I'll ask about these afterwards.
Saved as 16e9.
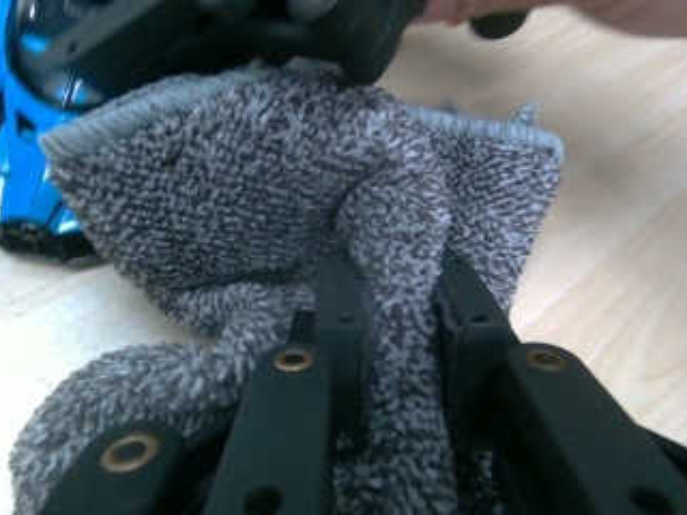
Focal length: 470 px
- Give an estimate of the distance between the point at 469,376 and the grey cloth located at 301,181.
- 1.8 inches.
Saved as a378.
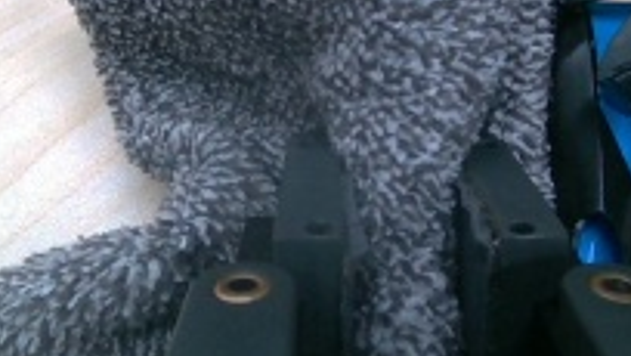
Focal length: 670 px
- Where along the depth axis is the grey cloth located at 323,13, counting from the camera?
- 3.1 inches.
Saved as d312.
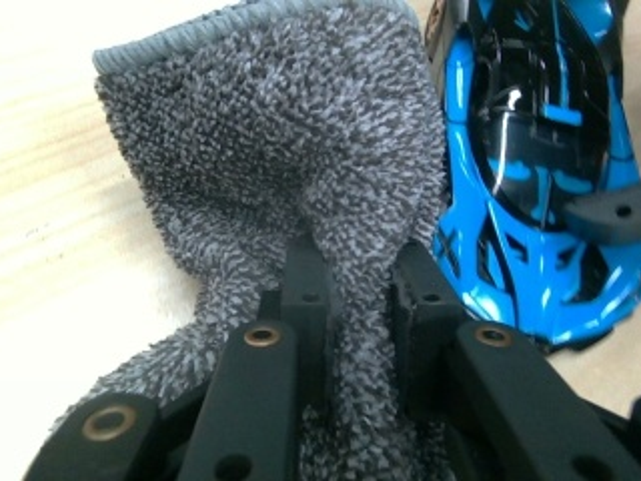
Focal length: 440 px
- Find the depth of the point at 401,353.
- 2.9 inches.
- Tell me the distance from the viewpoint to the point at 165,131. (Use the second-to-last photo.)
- 4.0 inches.
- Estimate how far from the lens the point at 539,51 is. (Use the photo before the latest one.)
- 4.1 inches.
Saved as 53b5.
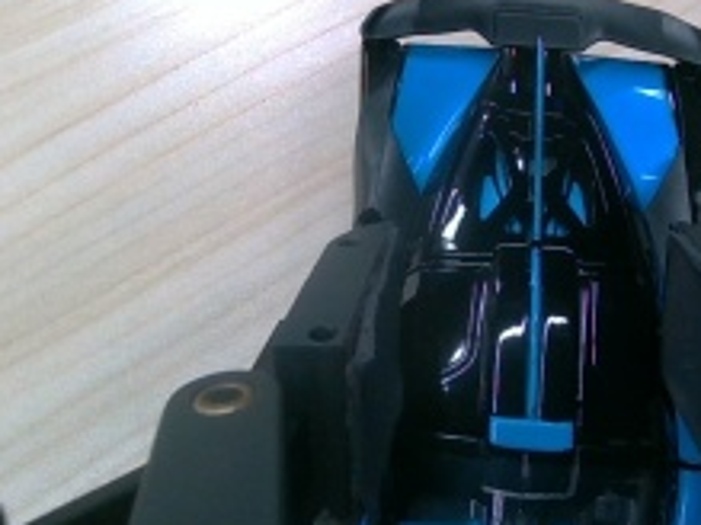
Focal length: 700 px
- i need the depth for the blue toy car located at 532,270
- 3.4 inches.
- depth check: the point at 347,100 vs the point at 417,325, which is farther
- The point at 347,100.
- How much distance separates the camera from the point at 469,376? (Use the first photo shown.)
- 2.9 inches.
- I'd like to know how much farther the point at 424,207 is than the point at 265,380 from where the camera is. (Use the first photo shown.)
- 0.9 inches.
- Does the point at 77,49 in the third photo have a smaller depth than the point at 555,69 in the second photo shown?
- No.
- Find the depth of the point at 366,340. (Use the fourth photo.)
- 3.0 inches.
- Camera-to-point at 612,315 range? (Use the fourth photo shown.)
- 3.5 inches.
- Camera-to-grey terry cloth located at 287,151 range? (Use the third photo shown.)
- 3.1 inches.
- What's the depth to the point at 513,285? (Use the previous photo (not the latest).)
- 4.7 inches.
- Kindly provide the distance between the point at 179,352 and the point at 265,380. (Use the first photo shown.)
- 1.2 inches.
